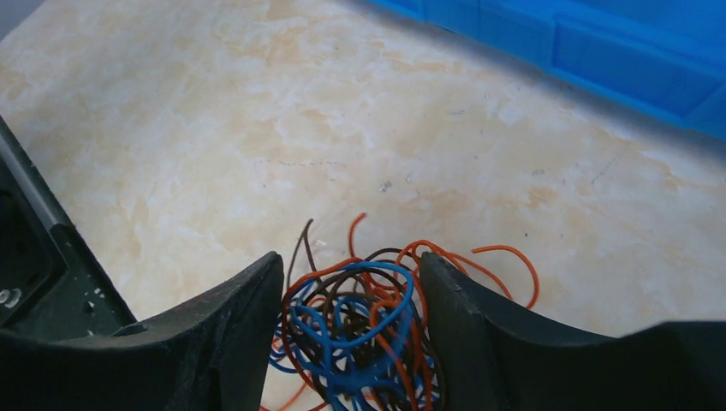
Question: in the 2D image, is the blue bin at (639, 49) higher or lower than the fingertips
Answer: higher

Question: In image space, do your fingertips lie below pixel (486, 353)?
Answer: no

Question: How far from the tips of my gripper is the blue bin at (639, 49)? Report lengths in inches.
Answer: 6in

